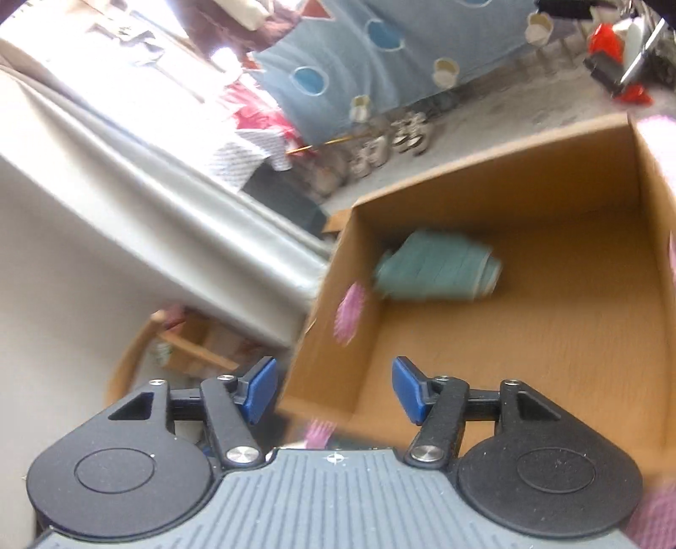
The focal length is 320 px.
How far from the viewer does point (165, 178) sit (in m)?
1.004

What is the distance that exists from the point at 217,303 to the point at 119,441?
3.983 ft

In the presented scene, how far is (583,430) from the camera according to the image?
0.199ft

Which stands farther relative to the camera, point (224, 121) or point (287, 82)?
point (224, 121)

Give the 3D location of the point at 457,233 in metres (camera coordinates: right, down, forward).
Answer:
(0.155, -0.072, 0.387)

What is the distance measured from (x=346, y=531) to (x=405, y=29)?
169.6cm

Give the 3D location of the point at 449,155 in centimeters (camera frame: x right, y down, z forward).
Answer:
(51.5, -61.6, 130.1)

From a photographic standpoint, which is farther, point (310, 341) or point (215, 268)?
point (215, 268)

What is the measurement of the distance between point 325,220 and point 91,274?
4.325ft

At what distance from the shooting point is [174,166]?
3.356ft

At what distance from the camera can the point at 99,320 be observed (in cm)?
126.5

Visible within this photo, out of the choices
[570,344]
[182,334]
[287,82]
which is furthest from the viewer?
[287,82]

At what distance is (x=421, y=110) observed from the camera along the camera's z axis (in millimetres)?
1517

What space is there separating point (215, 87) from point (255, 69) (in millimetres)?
443

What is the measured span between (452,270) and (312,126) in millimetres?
1833

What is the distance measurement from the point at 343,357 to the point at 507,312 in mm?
193

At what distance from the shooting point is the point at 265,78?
5.146 feet

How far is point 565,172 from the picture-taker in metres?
0.245

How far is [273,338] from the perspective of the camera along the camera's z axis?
132.3 centimetres

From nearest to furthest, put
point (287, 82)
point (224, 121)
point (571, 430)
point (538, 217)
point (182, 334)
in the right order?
1. point (571, 430)
2. point (538, 217)
3. point (182, 334)
4. point (287, 82)
5. point (224, 121)

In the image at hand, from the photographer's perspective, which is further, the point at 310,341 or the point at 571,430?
the point at 310,341

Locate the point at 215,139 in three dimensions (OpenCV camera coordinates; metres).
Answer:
(-0.601, -0.738, 1.350)

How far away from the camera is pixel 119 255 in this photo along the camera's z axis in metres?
1.052
